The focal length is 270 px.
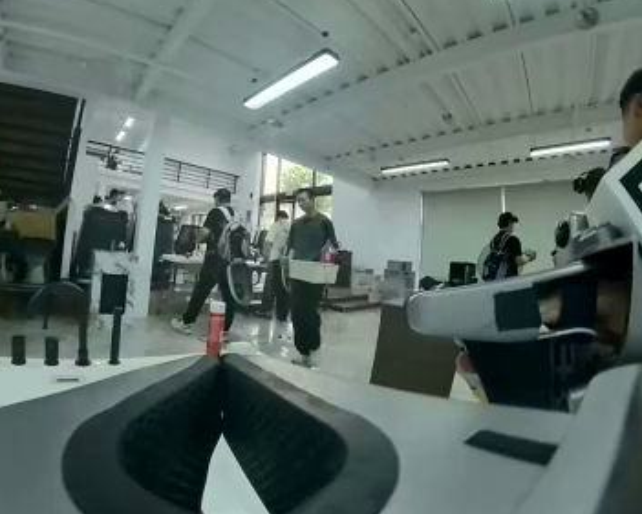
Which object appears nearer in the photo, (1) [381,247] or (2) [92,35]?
(2) [92,35]

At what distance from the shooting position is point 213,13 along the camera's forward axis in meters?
1.758

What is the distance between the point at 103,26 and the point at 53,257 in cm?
267.1

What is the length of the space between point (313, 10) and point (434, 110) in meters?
2.469

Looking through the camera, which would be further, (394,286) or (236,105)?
(394,286)

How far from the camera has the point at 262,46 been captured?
2323 mm

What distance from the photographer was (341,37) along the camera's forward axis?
2.285 metres

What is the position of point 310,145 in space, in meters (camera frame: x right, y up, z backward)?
(-0.127, 2.099, -5.091)

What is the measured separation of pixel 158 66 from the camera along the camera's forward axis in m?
2.077

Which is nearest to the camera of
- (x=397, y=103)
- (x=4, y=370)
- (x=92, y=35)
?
(x=4, y=370)

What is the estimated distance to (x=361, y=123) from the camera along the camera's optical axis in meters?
4.218

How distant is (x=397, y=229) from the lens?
6.641 meters

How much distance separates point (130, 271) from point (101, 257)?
1.225 feet

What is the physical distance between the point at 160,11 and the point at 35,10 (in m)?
1.259

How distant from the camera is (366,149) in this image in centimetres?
527.9

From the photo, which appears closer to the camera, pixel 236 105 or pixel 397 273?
pixel 236 105

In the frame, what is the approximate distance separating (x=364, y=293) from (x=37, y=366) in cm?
642.9

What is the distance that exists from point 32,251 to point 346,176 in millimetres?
5722

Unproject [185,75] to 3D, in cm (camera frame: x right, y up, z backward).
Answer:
(-135.5, 200.3, -237.3)

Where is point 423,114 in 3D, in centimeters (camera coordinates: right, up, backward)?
(159.8, 198.6, -387.8)

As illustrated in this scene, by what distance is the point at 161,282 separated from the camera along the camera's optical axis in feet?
11.631

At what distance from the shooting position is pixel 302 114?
3.589 m

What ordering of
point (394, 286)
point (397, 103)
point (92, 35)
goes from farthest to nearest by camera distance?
point (394, 286)
point (397, 103)
point (92, 35)
